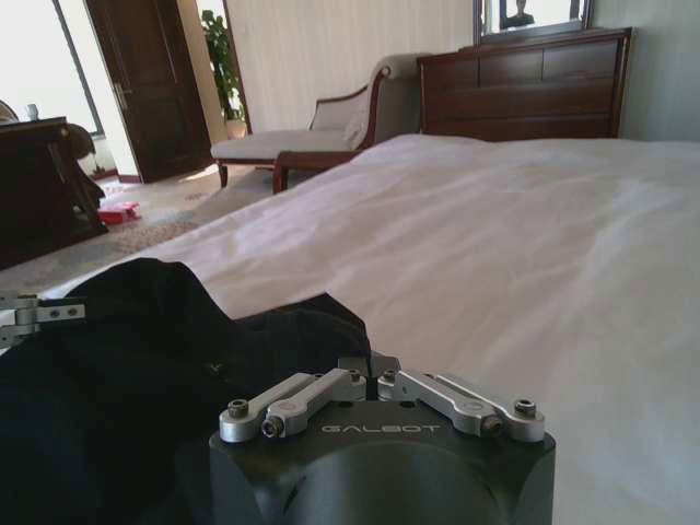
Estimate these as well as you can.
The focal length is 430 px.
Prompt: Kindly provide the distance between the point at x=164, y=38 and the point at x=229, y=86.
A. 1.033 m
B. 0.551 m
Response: A

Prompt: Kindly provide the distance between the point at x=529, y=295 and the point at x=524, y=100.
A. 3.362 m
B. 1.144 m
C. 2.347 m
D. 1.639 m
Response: C

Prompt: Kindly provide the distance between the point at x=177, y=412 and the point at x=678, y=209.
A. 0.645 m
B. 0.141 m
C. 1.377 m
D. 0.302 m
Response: A

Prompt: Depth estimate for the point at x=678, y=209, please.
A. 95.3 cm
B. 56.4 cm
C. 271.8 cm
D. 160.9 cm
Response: B

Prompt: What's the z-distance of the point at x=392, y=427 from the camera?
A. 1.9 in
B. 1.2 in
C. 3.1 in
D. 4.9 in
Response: D

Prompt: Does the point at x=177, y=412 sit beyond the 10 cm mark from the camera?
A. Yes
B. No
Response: A

